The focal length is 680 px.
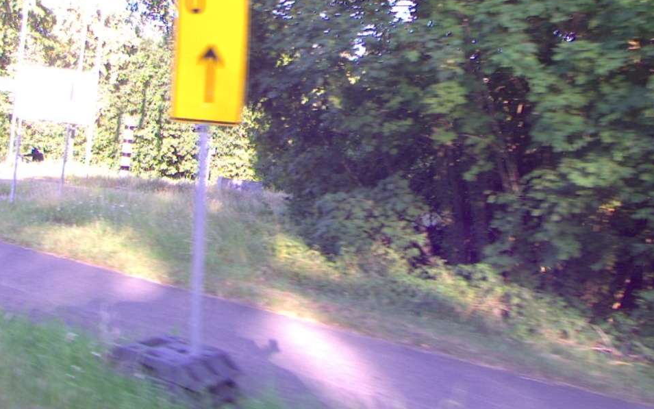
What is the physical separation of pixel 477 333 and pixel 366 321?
4.29 feet

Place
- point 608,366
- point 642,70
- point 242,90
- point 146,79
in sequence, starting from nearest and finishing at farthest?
1. point 242,90
2. point 608,366
3. point 642,70
4. point 146,79

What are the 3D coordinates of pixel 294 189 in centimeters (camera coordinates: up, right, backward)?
(27, -63, -1282)

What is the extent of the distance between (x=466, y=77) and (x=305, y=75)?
202 centimetres

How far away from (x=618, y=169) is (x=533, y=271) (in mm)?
2387

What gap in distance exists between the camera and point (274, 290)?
26.5ft

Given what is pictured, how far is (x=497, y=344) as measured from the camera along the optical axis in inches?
273

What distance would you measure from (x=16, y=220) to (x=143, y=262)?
4.04 m

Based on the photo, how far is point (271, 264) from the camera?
9.29 metres

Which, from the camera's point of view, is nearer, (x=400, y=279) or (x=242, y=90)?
(x=242, y=90)

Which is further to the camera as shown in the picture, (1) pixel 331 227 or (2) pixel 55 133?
(2) pixel 55 133

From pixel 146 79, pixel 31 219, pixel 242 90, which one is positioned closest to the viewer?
pixel 242 90

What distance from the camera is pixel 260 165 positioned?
597 inches

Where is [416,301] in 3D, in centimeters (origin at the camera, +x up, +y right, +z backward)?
(-109, 104, -786)

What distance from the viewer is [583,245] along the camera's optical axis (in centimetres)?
839

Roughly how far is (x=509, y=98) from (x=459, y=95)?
16.9 feet

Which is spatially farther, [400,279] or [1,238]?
[1,238]

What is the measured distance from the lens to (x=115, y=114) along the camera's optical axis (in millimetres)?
49966

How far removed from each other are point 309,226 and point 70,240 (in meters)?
3.73

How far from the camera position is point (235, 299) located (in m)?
7.61

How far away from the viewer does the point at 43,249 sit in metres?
9.49

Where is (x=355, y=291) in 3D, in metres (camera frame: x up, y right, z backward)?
(-1.07, 0.36, -8.61)

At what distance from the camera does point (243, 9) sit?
4147mm
